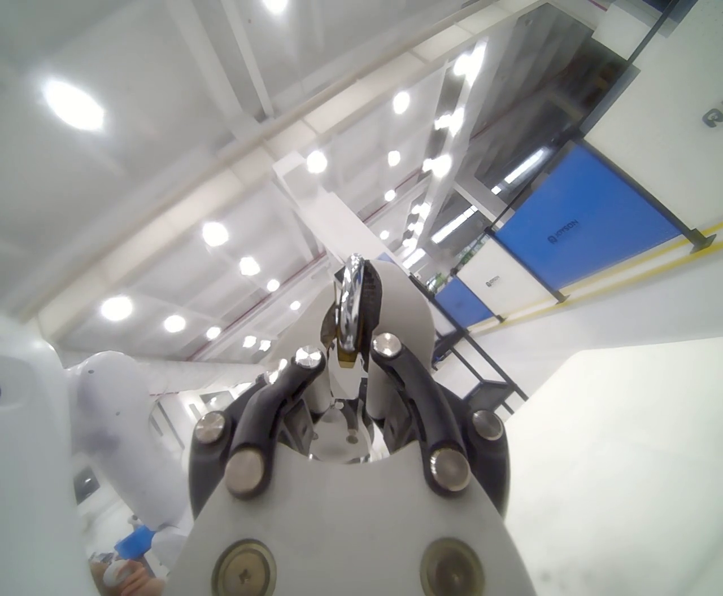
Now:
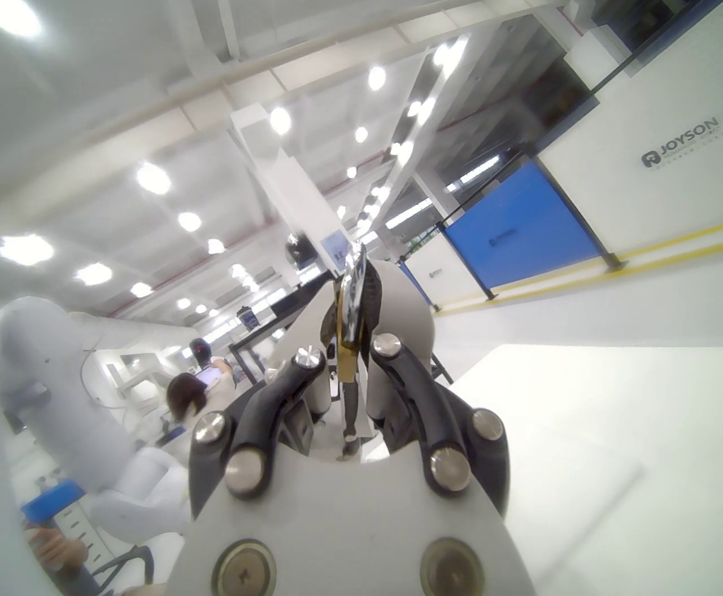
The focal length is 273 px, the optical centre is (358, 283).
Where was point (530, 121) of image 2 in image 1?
[569, 107]
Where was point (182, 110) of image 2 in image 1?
[231, 170]
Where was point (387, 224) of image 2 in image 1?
[434, 239]
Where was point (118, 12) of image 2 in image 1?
[167, 96]
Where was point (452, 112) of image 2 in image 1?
[483, 117]
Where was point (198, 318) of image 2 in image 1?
[263, 354]
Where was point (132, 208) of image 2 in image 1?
[199, 261]
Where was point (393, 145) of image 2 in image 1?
[425, 162]
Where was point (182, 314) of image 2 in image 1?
[249, 352]
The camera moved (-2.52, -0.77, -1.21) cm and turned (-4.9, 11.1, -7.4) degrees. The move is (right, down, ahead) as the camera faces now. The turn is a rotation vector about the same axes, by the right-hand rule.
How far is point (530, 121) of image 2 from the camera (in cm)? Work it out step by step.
Match in image 1: (569, 107)
Lens distortion: too large to triangulate
Depth by eye ≈ 469.4 cm
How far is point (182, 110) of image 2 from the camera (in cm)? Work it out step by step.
Match in image 1: (231, 170)
Lens distortion: too large to triangulate
Depth by eye ≈ 230.9 cm
